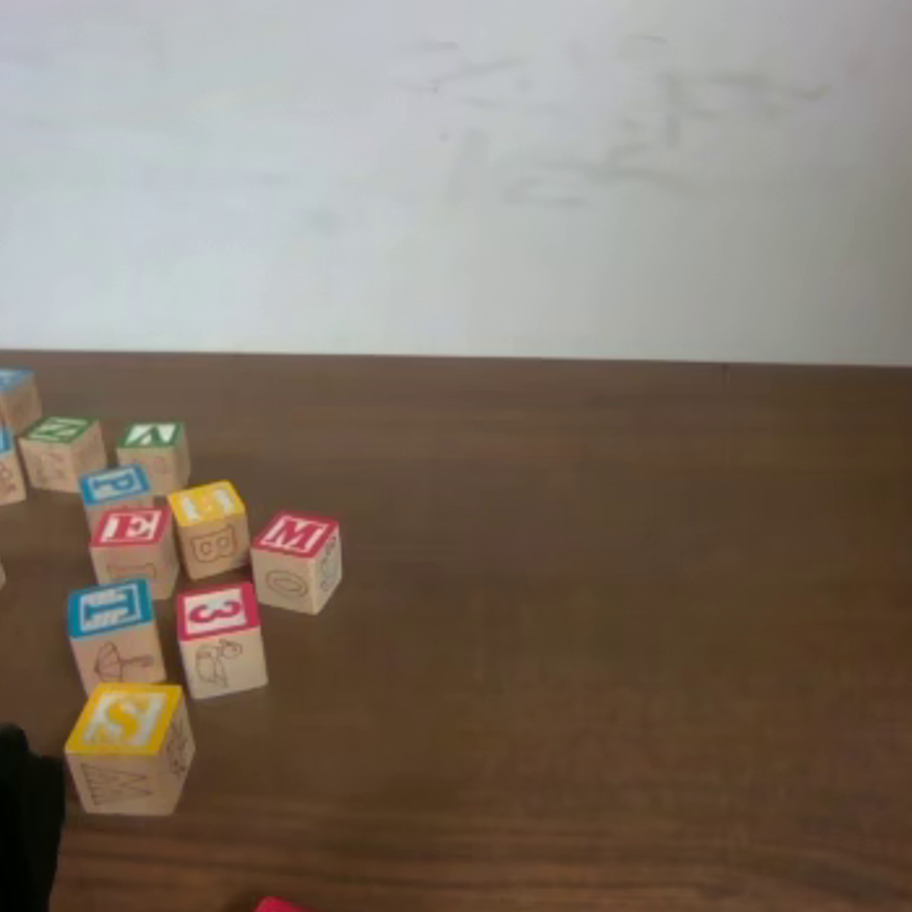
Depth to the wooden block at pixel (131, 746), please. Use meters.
About 0.272 meters.

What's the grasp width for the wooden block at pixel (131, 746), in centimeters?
About 4.2 centimeters.

